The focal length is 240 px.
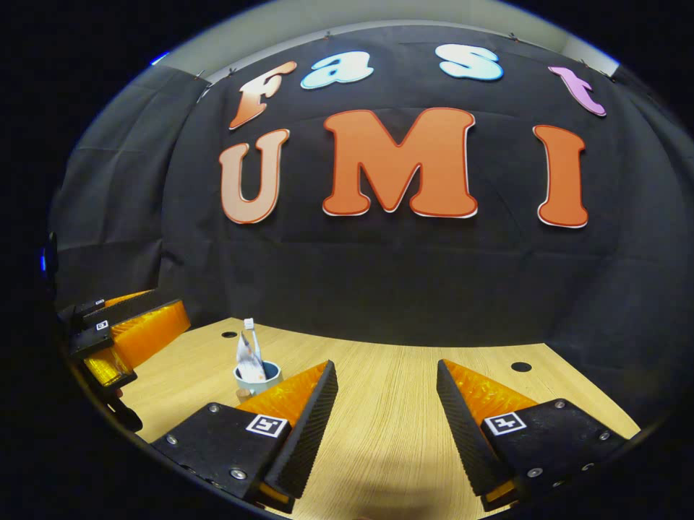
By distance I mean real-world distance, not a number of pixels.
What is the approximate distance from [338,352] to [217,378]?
27.1 centimetres

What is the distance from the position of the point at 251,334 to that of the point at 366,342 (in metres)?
0.30

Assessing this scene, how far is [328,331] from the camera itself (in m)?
0.55

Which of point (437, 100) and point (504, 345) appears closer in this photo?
point (437, 100)

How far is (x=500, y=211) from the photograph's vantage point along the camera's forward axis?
1.177 feet

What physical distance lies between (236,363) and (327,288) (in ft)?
0.92

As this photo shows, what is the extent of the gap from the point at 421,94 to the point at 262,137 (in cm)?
39.0

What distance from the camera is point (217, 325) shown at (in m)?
0.60

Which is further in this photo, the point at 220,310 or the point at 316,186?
the point at 220,310

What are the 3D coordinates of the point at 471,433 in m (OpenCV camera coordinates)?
(0.044, 0.076, 0.054)

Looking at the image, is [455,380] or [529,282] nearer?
[455,380]

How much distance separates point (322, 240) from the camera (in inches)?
19.44

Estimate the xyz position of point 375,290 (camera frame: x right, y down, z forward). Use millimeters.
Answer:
(60, 74, 484)

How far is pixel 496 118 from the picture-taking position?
0.31 metres

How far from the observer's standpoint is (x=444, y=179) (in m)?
0.38

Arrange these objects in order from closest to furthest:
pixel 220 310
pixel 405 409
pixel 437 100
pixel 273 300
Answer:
1. pixel 405 409
2. pixel 437 100
3. pixel 273 300
4. pixel 220 310

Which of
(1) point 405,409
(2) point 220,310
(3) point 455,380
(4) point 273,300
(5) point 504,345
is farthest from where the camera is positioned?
(2) point 220,310

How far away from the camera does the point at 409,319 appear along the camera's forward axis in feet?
1.56

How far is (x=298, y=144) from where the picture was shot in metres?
0.46

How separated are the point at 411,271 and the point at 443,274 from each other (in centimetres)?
6.4

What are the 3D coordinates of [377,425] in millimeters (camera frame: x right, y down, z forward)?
(30, 251, 234)

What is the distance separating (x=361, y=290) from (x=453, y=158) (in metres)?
0.36

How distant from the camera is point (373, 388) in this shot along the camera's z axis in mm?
329
